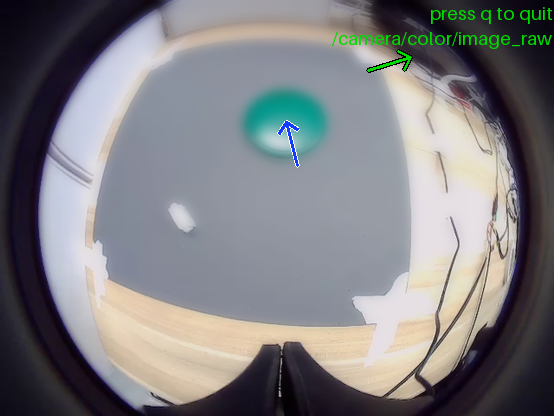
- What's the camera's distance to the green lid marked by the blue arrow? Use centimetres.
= 24.1
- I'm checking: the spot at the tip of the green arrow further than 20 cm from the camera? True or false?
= True
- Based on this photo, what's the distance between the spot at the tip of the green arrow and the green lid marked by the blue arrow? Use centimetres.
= 32.7
